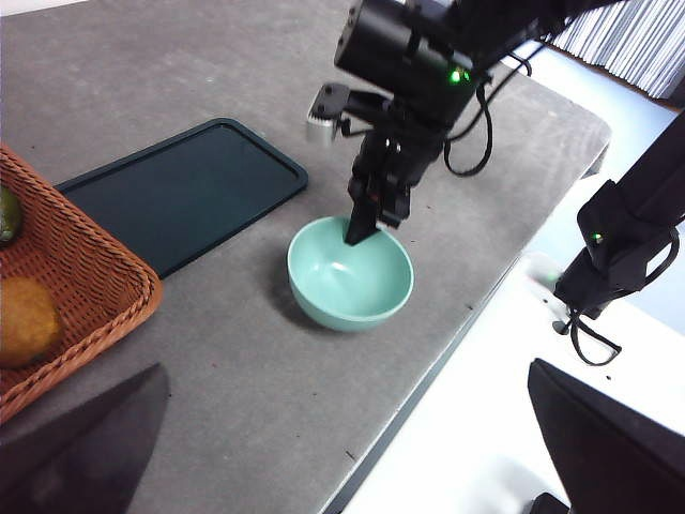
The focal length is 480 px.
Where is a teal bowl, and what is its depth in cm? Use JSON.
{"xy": [350, 271], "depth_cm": 50.1}
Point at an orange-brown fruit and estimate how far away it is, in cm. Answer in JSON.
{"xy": [24, 319], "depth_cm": 36.2}
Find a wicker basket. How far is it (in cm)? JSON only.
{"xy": [75, 273], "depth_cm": 43.6}
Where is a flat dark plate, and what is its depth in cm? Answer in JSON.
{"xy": [183, 187], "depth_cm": 55.8}
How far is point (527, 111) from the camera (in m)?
0.88
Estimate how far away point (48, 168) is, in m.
0.54
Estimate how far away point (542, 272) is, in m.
0.60
